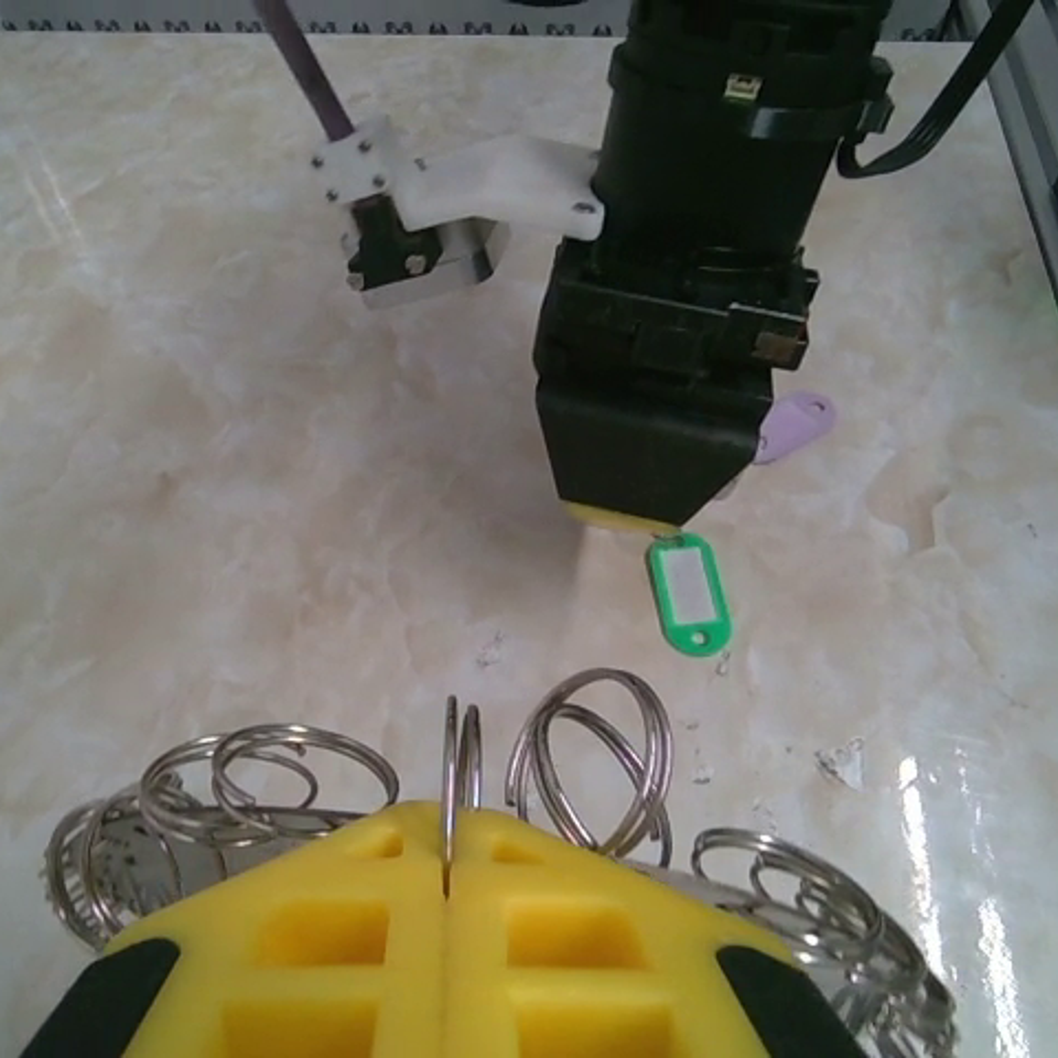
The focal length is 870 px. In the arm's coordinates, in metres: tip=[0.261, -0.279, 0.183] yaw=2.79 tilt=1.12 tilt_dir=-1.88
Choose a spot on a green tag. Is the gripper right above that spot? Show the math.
Green tag: at (688, 596)
Spot straight below the gripper: (498, 1057)
Error right in the picture ≈ 0.071 m
Error up in the picture ≈ 0.138 m
Picture right, in the arm's axes = (cos(yaw), sin(yaw)) = (cos(2.79), sin(2.79)) = (-0.939, 0.344)
Picture up, in the arm's axes = (-sin(yaw), cos(yaw)) = (-0.344, -0.939)
Move = error right × picture right + error up × picture up = 0.071 × (-0.939, 0.344) + 0.138 × (-0.344, -0.939) = (-0.114, -0.105) m
Target = tip + move = (0.261, -0.279) + (-0.114, -0.105) = (0.147, -0.384) m
Length of the move = √((-0.114)² + (-0.105)²) = 0.155 m
Lined up (within 0.02 m)? 0.155 ≥ 0.02, so no
